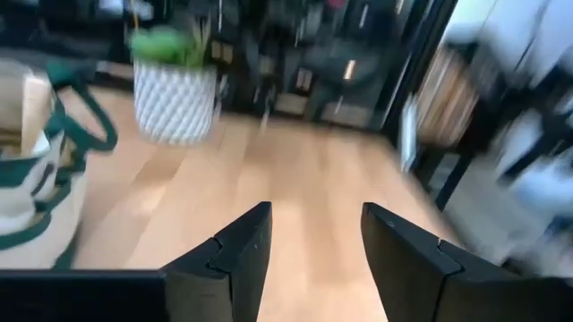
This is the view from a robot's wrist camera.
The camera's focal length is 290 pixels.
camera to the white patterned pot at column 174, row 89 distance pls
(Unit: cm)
45.6
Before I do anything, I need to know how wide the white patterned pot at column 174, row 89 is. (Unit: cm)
12.6
